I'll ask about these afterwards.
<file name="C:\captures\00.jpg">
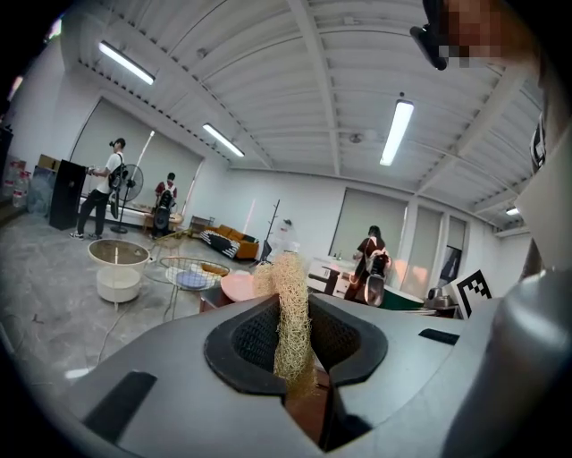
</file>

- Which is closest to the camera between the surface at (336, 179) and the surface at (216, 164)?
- I'd say the surface at (336, 179).
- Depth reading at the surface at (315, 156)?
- The camera is 288 centimetres from the surface at (315, 156).
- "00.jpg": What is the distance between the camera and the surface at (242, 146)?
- 322 centimetres.
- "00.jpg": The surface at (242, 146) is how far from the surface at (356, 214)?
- Looks like 343 centimetres.
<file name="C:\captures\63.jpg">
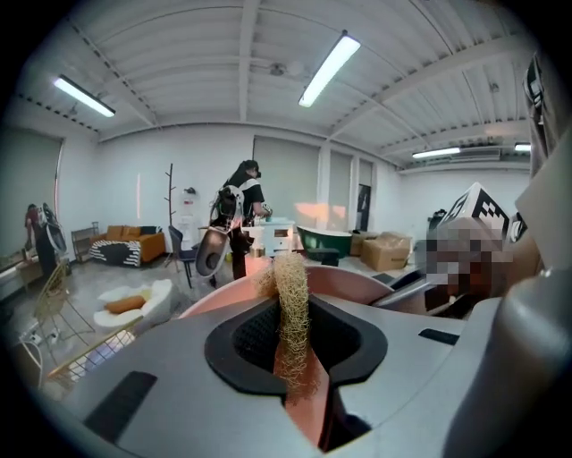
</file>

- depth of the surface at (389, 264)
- About 225 centimetres.
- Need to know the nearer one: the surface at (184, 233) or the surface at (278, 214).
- The surface at (184, 233) is the nearer one.
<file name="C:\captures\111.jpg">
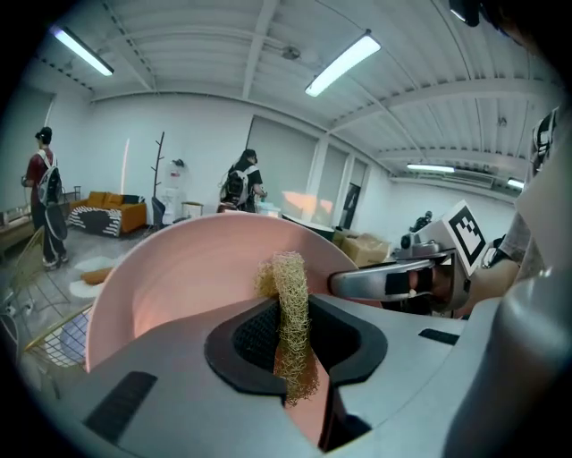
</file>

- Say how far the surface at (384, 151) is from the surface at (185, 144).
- I get 474 centimetres.
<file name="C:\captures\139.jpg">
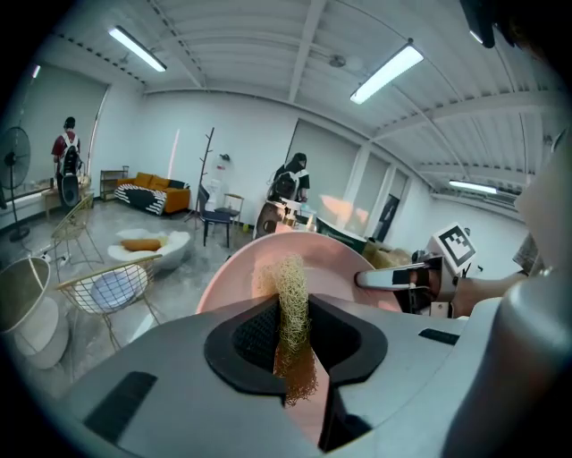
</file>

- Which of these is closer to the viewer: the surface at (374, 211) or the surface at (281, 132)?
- The surface at (281, 132) is closer to the camera.
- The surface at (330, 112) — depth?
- About 219 centimetres.
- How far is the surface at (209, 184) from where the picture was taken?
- Maybe 223 centimetres.
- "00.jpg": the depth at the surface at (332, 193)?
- Approximately 327 centimetres.
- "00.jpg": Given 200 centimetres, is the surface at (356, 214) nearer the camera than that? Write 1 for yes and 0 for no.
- 0
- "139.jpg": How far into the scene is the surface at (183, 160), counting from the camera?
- The camera is 223 centimetres from the surface at (183, 160).
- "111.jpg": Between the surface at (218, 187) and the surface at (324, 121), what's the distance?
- Best guess: 268 centimetres.
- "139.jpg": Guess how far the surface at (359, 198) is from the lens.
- I'd say 314 centimetres.
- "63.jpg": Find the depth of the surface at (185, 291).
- 135 centimetres or so.
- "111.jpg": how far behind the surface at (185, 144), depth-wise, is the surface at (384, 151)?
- 119 centimetres behind.
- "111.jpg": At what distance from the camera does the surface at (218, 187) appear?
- About 237 centimetres.
